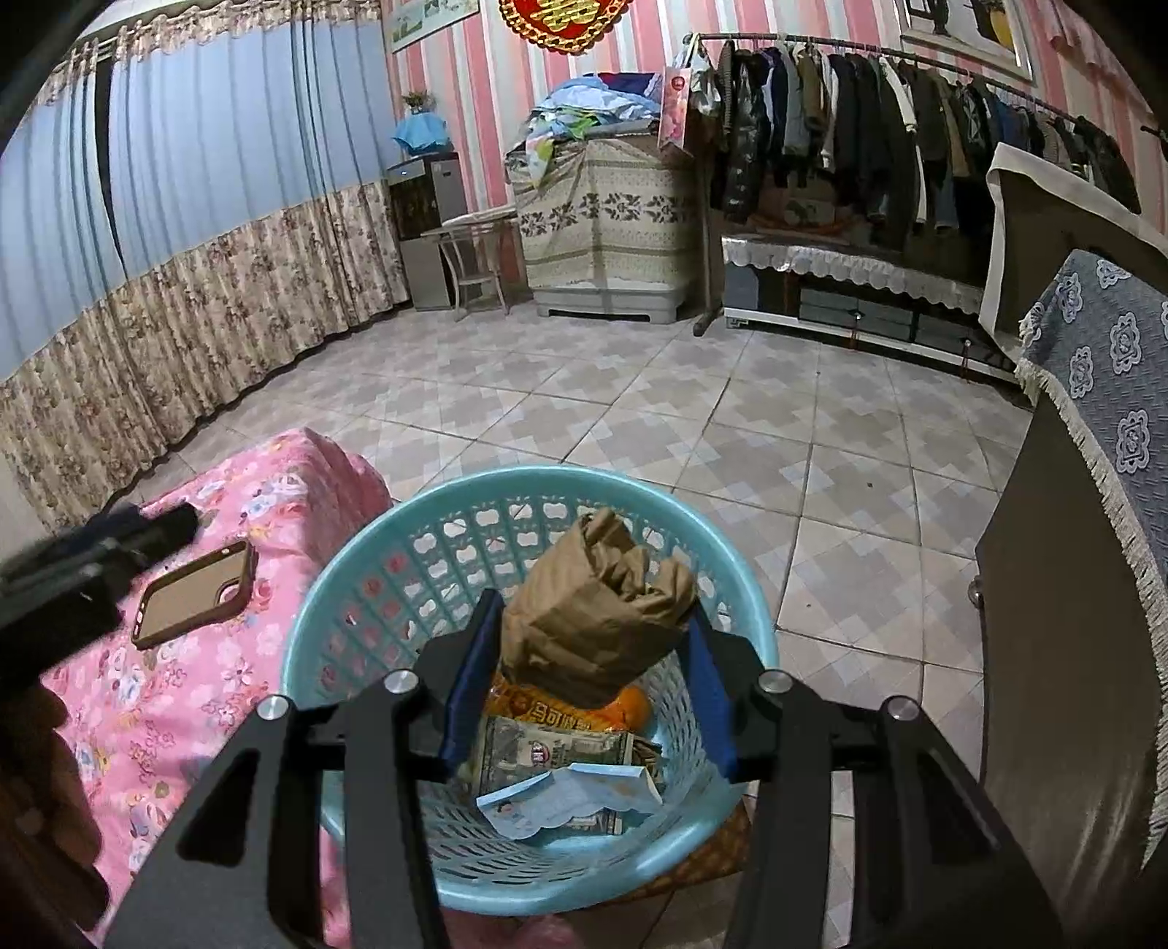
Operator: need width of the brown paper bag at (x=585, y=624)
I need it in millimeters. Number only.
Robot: 41
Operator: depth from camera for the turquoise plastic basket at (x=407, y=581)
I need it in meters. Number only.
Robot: 0.277
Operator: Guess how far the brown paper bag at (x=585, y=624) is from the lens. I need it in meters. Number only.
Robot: 0.107
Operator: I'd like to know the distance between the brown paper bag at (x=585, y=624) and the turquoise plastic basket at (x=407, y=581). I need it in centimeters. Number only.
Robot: 21.0
